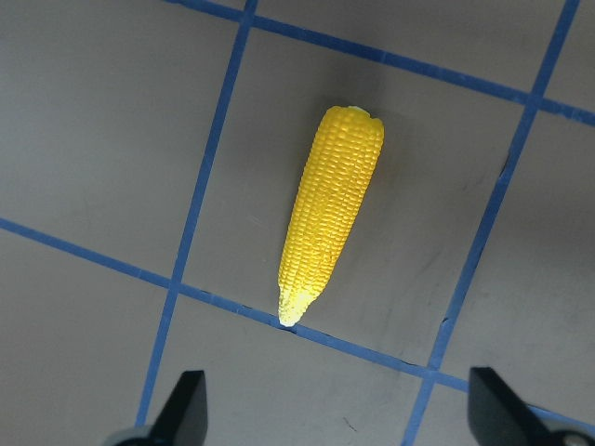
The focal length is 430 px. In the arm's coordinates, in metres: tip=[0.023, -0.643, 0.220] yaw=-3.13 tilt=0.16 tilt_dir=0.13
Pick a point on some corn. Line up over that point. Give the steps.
Corn: at (348, 139)
Going straight down, the gripper lands at: (354, 261)
Offset right in the picture ~ -0.004 m
Offset up in the picture ~ 0.098 m
Picture right, in the arm's axes = (cos(yaw), sin(yaw)) = (cos(-3.13), sin(-3.13)) = (-1.000, -0.012)
Picture up, in the arm's axes = (-sin(yaw), cos(yaw)) = (0.012, -1.000)
Move = offset right * picture right + offset up * picture up = -0.004 * (-1.000, -0.012) + 0.098 * (0.012, -1.000) = (0.005, -0.098) m
New position = tip + move = (0.023, -0.643) + (0.005, -0.098) = (0.028, -0.741) m
Distance to move = sqrt(0.005**2 + (-0.098)**2) = 0.098 m
Lined up before the move (within 0.02 m)? 0.098 >= 0.02, so no
